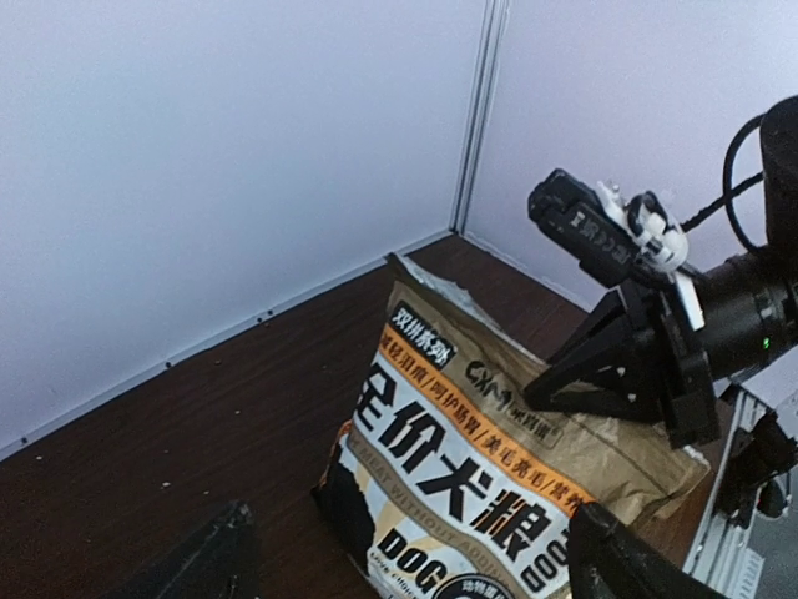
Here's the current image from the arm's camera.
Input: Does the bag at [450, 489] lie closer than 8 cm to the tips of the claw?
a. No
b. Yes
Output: a
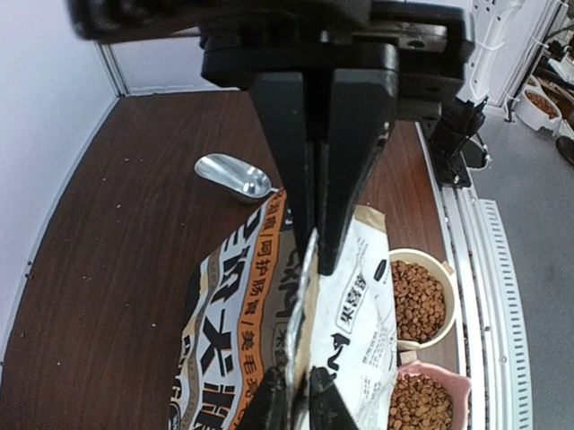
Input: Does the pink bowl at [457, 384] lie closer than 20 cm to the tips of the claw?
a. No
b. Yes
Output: a
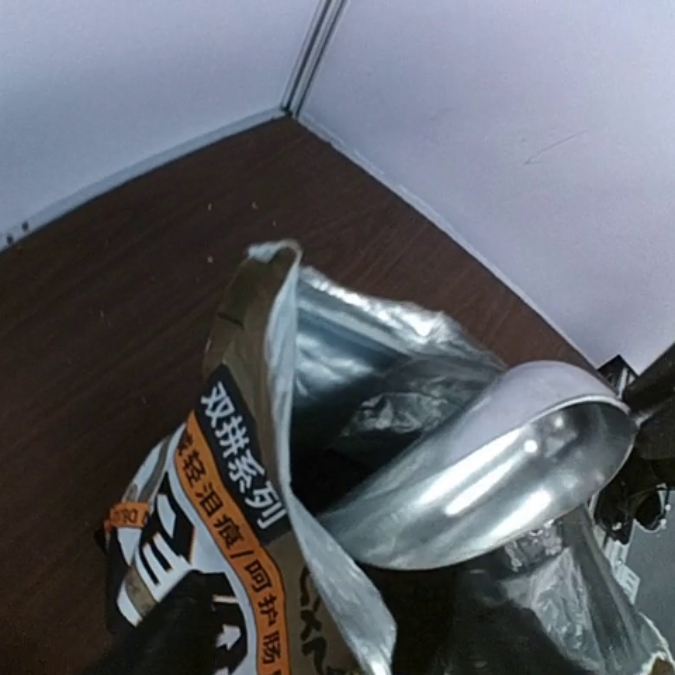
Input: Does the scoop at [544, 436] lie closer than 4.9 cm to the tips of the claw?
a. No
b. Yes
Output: a
